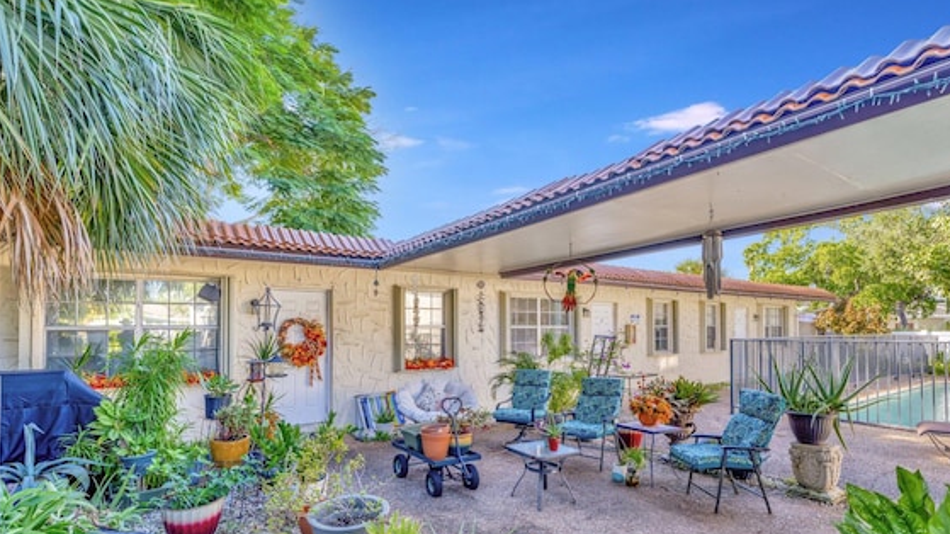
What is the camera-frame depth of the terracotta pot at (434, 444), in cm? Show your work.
Opposite edges: (436, 423), (436, 461)
Physical size across the line of sight ~ 36.7 cm
Apparent size = 461 - 423 = 38 px
Focal length ~ 500 px
Depth = focal length * physical size / apparent size = 500 * 36.7 / 38 = 482.9 cm
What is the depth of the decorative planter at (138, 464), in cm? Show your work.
Opposite edges: (120, 461), (156, 453)
Physical size across the line of sight ~ 29.9 cm
Apparent size = sqrt((156 - 120)**2 + (461 - 453)**2) = 37 px
Depth = focal length * physical size / apparent size = 500 * 29.9 / 37 = 404.1 cm
